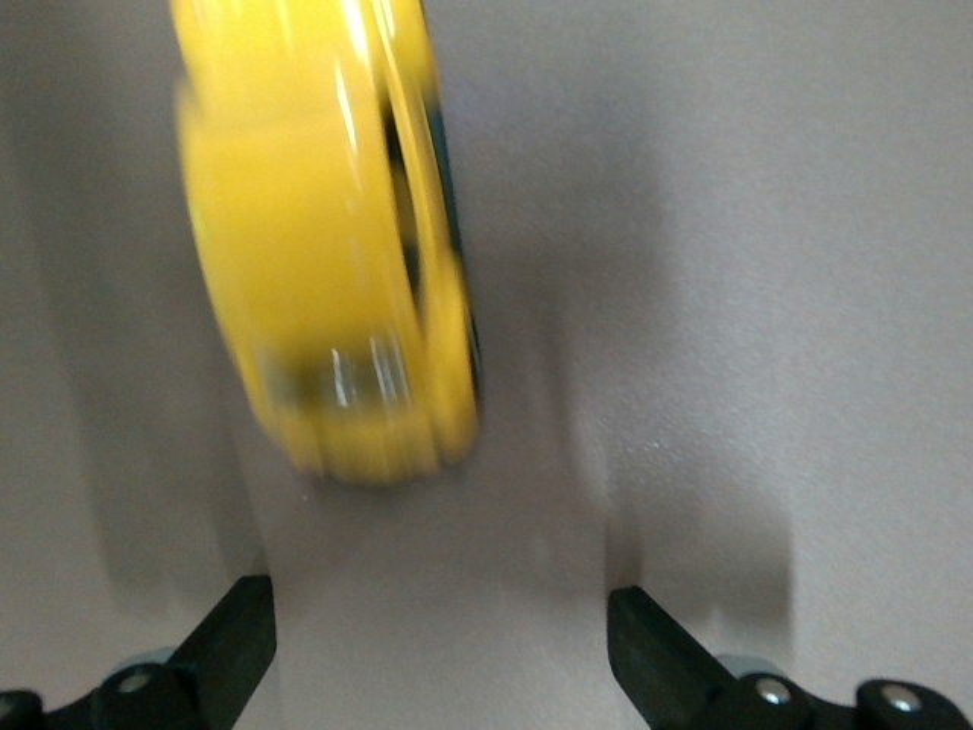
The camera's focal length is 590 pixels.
sideways alignment to the car (inches) ... 0.7 to the left
up-down alignment to the car, tool frame (inches) ... 4.0 up
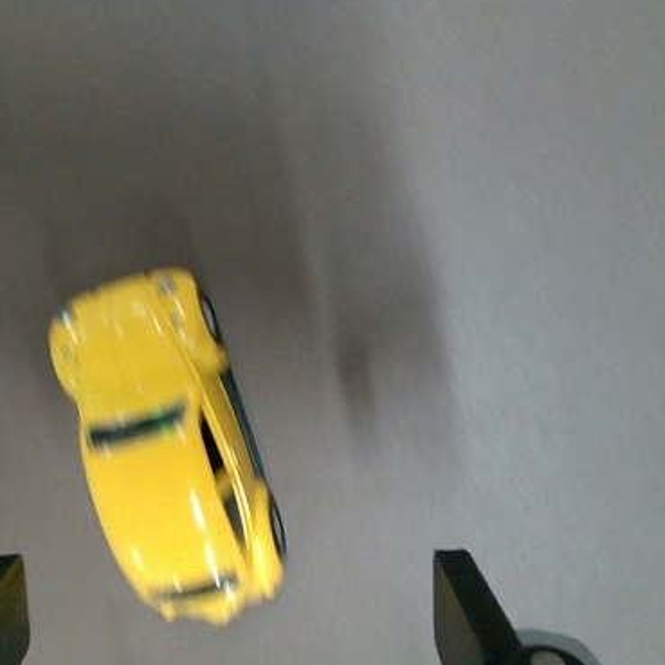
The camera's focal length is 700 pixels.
sideways alignment to the car (inches) ... 0.6 to the left
up-down alignment to the car, tool frame (inches) ... 0.6 up
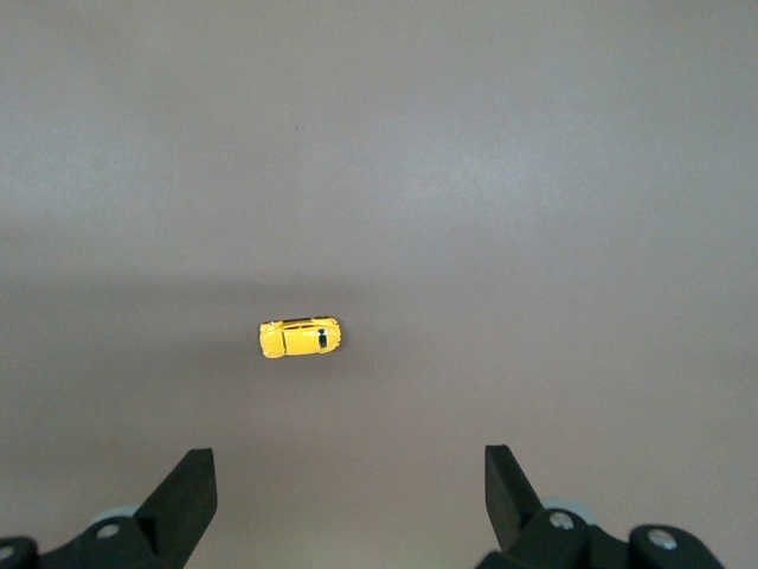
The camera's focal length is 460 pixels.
sideways alignment to the car (inches) ... 3.7 to the left
